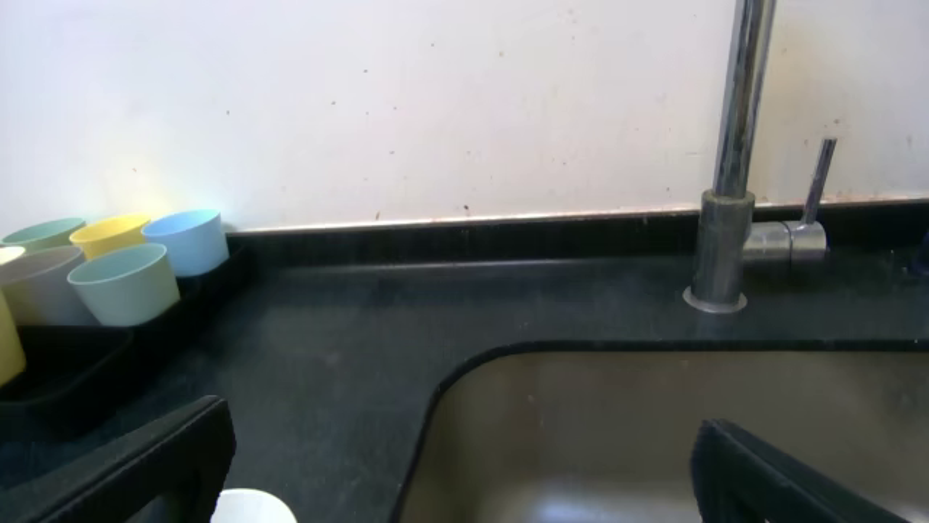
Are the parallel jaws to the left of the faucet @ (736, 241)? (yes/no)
yes
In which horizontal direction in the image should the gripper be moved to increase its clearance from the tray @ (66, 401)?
right
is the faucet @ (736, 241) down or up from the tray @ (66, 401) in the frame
up
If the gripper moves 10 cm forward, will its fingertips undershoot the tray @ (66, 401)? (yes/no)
yes
